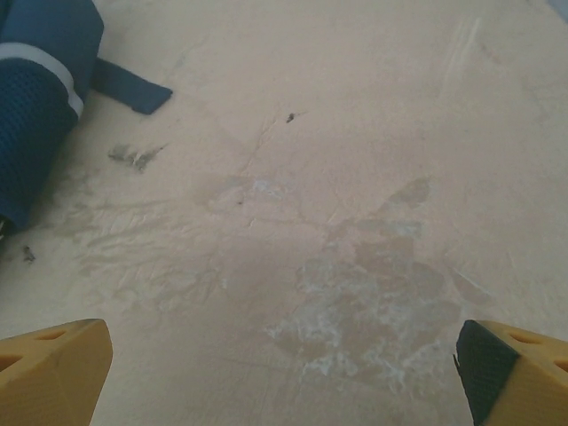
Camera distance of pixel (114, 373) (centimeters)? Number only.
14.4
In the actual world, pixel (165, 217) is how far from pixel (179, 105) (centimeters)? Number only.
8.9
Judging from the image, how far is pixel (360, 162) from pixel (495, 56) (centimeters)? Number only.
14.8
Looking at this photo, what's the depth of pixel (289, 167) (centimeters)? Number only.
20.0
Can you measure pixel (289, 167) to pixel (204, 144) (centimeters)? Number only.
5.5
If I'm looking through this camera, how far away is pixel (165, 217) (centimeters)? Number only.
18.4
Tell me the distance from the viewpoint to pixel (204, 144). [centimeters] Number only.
21.1
